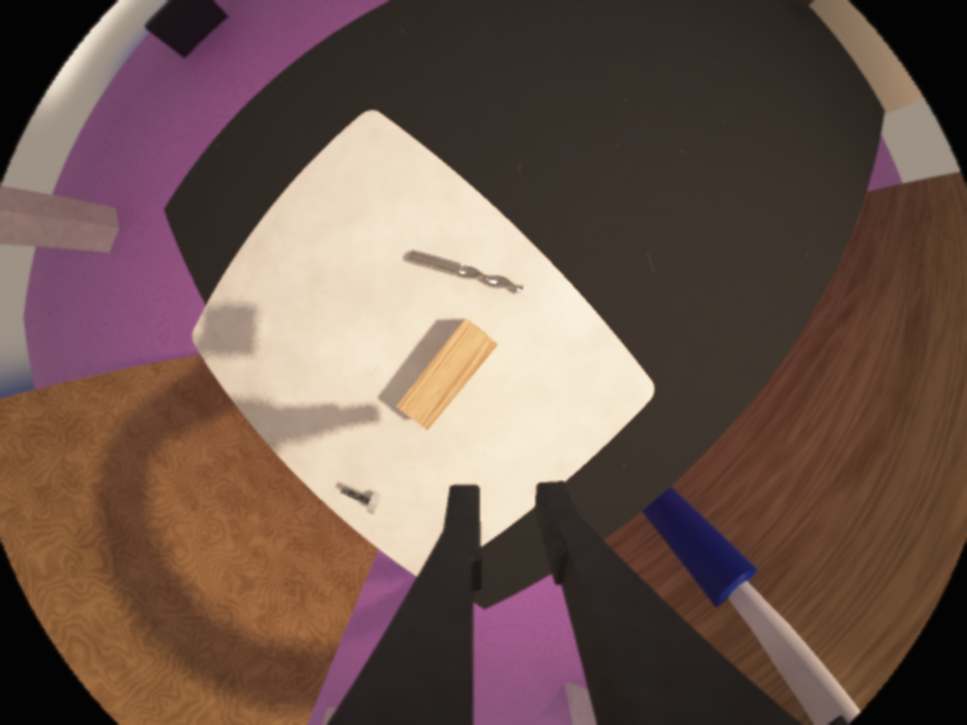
closer to the fingers: the drill bit at pixel (461, 269) or the block at pixel (447, 373) Answer: The block.
Is 11 centimeters more than the distance from the fingertips to the bolt at pixel (363, 499)? Return a boolean. Answer: False
Figure out the three-component gripper-frame offset to the point at (706, 296). Answer: Right: 20.1 centimeters, up: 8.7 centimeters, forward: 14.6 centimeters.
fingertips to the point at (325, 55) under 60 centimeters? Return a boolean. Answer: True
hmm, the point at (299, 168)... left of my hand or right? Answer: Left.
